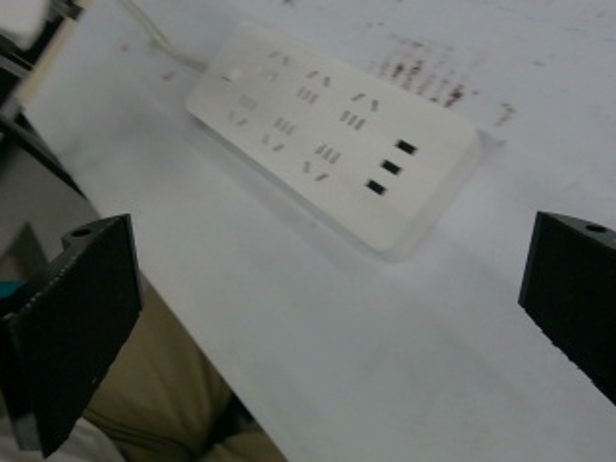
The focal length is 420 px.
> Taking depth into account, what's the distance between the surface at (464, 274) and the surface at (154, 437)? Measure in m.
0.369 m
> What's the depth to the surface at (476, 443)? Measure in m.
0.209 m
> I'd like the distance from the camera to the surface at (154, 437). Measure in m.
0.429 m
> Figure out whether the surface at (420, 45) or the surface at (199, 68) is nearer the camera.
the surface at (420, 45)
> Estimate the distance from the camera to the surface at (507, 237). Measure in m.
0.229 m
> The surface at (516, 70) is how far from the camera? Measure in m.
0.251 m
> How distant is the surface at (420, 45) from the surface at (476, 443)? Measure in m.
0.242 m
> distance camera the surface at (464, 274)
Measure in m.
0.233 m
